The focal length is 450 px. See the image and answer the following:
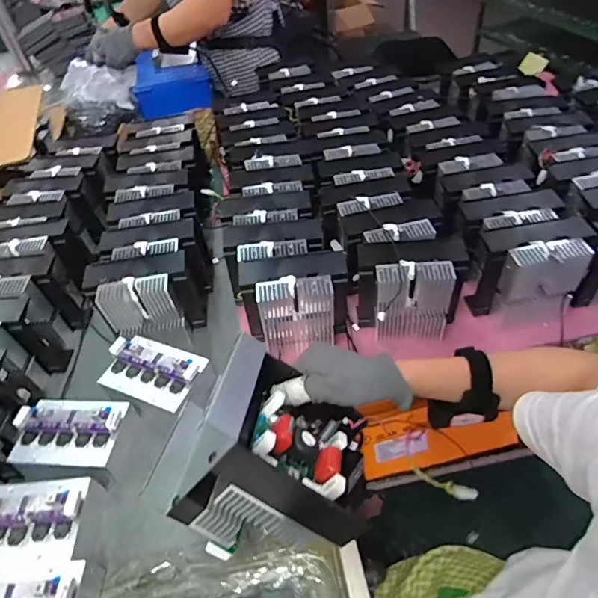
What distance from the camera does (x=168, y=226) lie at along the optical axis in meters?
0.646

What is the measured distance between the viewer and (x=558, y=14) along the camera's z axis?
1563mm

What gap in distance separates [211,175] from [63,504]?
2.226 feet

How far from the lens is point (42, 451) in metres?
0.512

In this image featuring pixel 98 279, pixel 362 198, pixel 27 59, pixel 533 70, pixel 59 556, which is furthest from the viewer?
pixel 533 70

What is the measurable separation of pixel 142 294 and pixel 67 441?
192 millimetres

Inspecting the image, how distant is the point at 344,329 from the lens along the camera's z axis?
0.640m

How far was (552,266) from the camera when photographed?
55.6 cm

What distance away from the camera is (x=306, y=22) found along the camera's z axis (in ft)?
3.811

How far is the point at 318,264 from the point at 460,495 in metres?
0.294

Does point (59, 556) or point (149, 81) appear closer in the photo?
point (59, 556)

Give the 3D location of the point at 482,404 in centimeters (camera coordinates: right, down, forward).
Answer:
(18.1, 10.4, 44.4)

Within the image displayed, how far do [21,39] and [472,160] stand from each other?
148.1cm

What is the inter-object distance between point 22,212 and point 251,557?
0.611m

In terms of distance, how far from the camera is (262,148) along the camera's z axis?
0.753 meters

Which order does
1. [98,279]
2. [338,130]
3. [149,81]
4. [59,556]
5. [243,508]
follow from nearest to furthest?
1. [243,508]
2. [59,556]
3. [98,279]
4. [338,130]
5. [149,81]

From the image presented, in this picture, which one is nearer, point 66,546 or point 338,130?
point 66,546

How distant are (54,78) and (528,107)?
57.16 inches

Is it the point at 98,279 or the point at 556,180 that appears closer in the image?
the point at 98,279

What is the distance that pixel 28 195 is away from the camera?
738 millimetres

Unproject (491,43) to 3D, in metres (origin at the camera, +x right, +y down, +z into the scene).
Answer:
(0.783, -1.039, 1.832)

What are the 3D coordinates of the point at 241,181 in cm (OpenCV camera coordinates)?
(-9.0, -18.5, 70.7)

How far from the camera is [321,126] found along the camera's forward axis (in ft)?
2.681
